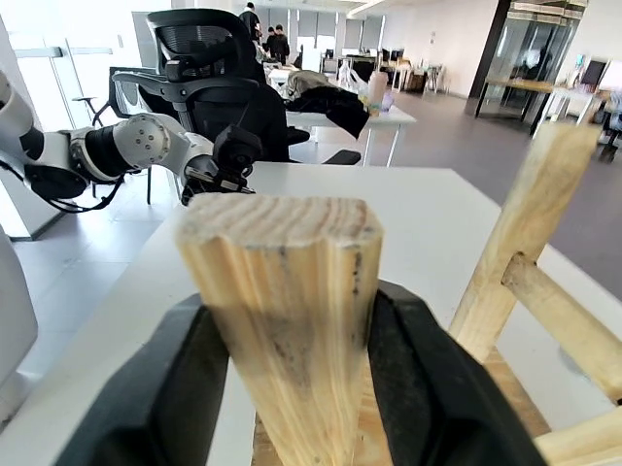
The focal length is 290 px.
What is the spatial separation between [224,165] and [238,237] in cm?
33.1

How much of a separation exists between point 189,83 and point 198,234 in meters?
0.885

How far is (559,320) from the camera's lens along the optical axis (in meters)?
0.147

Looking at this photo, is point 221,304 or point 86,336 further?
point 86,336

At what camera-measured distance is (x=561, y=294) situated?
148 millimetres

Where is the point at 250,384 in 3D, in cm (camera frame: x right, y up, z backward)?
(-1.7, -3.9, -9.1)

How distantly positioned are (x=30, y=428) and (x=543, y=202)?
38.9cm

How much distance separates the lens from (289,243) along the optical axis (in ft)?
0.212

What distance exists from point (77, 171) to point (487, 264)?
46.2 cm

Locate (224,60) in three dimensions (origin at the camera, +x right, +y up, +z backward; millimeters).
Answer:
(-216, 536, -796)

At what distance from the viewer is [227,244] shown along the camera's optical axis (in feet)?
0.213

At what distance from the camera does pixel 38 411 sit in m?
0.242

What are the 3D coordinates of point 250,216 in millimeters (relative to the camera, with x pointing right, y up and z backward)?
(-14, 10, -72)

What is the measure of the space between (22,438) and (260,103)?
0.800m

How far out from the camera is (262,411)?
0.101 metres

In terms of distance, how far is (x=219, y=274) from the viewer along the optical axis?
6.9 cm

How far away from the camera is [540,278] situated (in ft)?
0.521

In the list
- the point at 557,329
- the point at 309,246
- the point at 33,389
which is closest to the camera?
the point at 309,246

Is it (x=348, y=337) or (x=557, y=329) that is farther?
(x=557, y=329)

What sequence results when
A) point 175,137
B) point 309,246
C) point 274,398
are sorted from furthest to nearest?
point 175,137
point 274,398
point 309,246

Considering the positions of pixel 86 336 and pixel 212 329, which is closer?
pixel 212 329

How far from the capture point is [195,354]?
65 mm

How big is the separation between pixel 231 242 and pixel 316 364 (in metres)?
0.044
